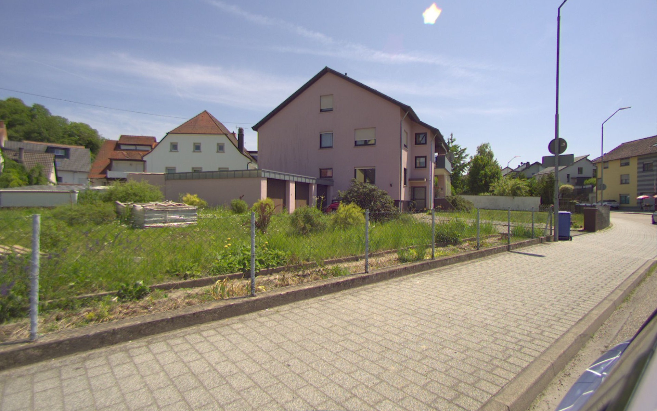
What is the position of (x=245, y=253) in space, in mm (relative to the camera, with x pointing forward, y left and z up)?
(6217, 1439, -924)

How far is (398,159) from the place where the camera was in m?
24.7

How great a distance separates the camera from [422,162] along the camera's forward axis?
30918 millimetres

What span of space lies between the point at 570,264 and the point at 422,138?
80.1 ft

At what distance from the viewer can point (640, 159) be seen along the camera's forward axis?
49270 mm

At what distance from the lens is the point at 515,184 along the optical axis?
134 ft

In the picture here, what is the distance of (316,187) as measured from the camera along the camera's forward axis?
24.1 metres

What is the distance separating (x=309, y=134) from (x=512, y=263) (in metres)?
22.1

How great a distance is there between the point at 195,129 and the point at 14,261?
44555 millimetres

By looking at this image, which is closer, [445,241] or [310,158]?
[445,241]

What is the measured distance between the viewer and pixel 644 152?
4761 cm

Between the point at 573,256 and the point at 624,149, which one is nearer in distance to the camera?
the point at 573,256

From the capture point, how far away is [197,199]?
724 inches

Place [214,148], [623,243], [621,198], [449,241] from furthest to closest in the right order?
1. [621,198]
2. [214,148]
3. [623,243]
4. [449,241]

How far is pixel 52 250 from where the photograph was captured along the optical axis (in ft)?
16.5

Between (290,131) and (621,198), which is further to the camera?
(621,198)

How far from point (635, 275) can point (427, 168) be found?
21972 mm

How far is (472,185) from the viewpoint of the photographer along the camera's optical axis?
4942 centimetres

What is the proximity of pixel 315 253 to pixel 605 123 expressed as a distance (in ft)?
116

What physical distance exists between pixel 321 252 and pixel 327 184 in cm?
1878

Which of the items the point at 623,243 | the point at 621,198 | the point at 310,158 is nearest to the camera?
the point at 623,243

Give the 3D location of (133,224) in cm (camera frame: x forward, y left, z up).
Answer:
(956, 536, -63)

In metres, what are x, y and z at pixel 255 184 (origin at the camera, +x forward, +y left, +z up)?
(18.29, 3.67, 0.89)
